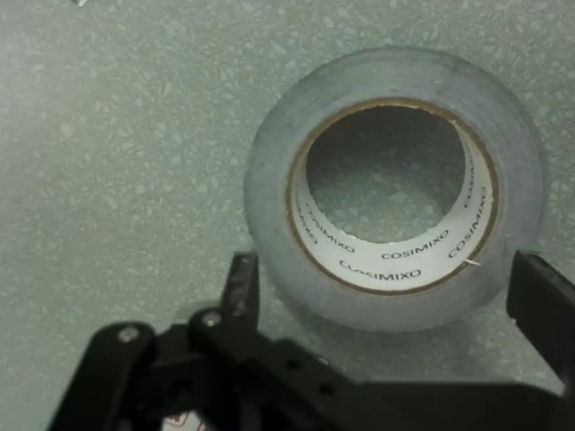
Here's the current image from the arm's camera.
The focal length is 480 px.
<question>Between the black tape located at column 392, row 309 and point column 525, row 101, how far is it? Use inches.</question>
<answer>Roughly 4.4 in.</answer>
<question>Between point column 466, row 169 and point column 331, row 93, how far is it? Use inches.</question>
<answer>Roughly 3.4 in.</answer>
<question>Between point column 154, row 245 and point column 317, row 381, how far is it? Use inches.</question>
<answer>Roughly 7.9 in.</answer>
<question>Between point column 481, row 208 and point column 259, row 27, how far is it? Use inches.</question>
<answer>Roughly 5.1 in.</answer>
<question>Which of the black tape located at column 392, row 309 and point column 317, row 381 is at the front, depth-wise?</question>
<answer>Point column 317, row 381.</answer>
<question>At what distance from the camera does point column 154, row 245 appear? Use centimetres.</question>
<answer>Roughly 27.0 cm.</answer>
